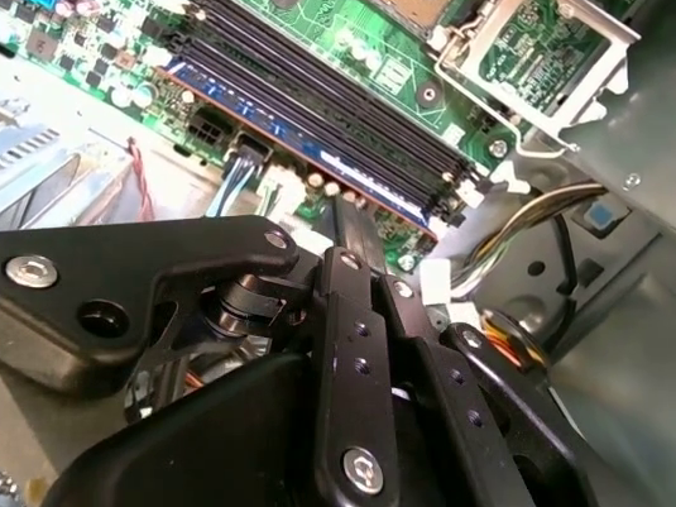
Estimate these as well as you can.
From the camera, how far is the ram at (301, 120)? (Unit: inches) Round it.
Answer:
9 in
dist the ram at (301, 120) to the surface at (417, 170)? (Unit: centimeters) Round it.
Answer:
6 cm
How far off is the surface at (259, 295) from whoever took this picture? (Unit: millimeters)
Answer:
106 mm
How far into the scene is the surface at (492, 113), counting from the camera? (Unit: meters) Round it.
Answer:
0.22 m
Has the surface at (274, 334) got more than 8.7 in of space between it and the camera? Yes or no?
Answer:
No
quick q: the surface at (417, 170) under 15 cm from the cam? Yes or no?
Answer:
No
